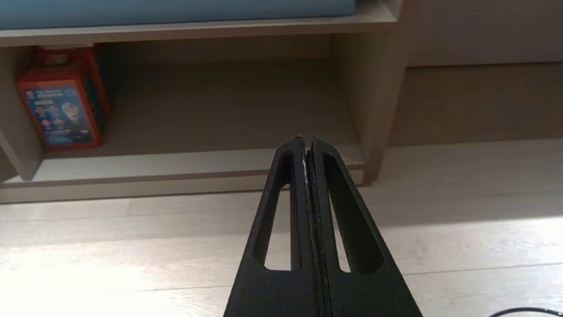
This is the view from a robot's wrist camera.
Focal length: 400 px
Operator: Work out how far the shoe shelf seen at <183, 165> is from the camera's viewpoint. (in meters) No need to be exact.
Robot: 0.95 m
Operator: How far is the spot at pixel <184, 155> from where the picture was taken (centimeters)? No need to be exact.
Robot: 97 cm
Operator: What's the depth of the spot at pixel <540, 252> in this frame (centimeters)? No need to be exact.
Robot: 88 cm
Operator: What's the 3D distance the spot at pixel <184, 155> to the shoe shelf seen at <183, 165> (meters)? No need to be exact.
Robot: 0.03 m
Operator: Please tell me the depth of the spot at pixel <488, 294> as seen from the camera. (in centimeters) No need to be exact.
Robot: 80 cm
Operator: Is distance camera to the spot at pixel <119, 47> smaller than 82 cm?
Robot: no
